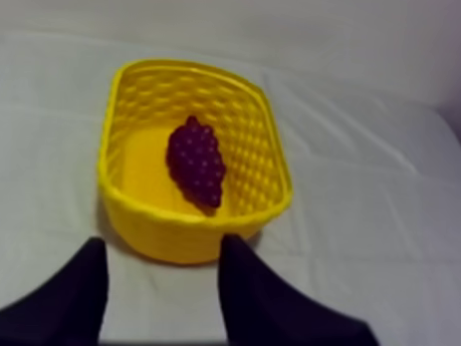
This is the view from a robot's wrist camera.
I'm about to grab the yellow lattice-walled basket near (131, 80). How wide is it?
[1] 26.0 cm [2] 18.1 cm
[2]
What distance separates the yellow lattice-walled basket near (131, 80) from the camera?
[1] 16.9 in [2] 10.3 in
[1]
